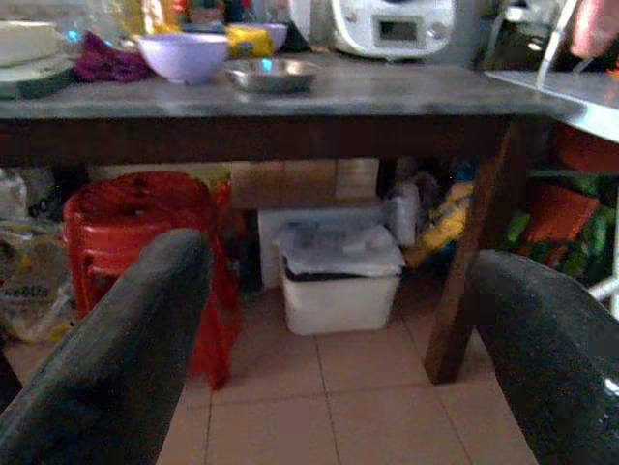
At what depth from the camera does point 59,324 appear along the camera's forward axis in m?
1.086

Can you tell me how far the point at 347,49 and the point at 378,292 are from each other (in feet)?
2.034

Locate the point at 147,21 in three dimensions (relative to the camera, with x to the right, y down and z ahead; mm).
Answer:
(-413, -521, 964)

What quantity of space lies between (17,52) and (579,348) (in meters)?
0.795

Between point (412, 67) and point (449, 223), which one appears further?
point (449, 223)

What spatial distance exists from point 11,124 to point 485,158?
71.2 centimetres

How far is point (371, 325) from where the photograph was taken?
3.818 feet

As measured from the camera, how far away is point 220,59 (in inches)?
24.37

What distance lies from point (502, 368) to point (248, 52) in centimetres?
85.9

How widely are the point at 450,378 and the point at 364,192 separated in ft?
1.901

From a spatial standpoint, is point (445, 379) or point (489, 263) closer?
point (489, 263)

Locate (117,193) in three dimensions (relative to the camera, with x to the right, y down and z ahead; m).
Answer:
(-0.434, -0.086, 0.861)

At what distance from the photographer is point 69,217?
2.569ft

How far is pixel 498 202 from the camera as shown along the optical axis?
71.5 centimetres

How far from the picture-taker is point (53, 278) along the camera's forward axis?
3.331ft

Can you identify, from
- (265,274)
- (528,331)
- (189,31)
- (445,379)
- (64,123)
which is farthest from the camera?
(265,274)

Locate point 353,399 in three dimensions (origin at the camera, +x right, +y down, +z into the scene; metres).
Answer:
(0.098, 0.416, 0.975)

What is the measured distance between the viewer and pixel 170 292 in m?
0.074

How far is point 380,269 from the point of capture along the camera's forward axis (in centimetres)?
101.5

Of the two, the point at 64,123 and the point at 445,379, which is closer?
the point at 64,123

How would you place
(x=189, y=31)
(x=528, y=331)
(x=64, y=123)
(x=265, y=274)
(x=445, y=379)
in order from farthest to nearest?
(x=265, y=274), (x=445, y=379), (x=189, y=31), (x=64, y=123), (x=528, y=331)

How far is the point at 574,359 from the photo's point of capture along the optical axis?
63 mm

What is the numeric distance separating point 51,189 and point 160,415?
1335mm
